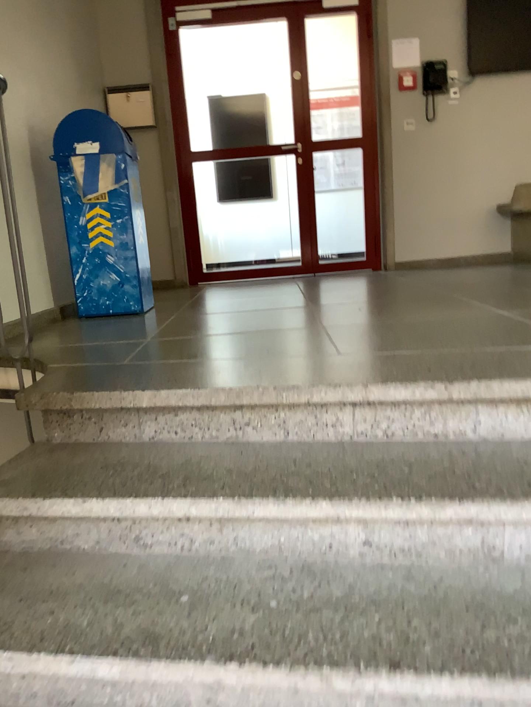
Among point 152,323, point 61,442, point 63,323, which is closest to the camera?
point 61,442

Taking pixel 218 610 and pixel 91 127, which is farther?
pixel 91 127

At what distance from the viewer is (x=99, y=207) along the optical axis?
123 inches

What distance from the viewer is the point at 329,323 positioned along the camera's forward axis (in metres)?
2.38

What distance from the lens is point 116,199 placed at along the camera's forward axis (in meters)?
3.14

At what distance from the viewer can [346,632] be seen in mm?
1078

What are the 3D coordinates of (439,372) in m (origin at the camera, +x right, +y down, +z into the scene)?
(0.46, 0.07, 1.54)

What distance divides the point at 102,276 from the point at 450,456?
229cm

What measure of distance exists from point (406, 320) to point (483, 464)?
100 cm

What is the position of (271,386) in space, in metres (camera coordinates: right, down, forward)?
(0.02, 0.11, 1.54)

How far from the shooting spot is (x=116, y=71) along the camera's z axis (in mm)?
4695

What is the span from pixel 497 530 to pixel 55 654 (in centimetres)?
92

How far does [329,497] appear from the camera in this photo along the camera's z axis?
1.26m

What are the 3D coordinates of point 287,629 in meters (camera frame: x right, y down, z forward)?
(0.04, 0.53, 1.09)

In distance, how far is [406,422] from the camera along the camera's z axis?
5.00 ft

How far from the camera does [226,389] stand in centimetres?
156

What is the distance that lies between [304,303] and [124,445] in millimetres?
1552

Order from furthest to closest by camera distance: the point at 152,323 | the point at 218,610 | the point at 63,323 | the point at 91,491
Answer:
1. the point at 63,323
2. the point at 152,323
3. the point at 91,491
4. the point at 218,610

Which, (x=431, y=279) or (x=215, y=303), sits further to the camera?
(x=431, y=279)

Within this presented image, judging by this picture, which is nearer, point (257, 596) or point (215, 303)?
point (257, 596)

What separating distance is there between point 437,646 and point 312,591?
10.4 inches

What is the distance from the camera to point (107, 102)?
15.6ft

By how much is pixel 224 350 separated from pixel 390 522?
95 cm
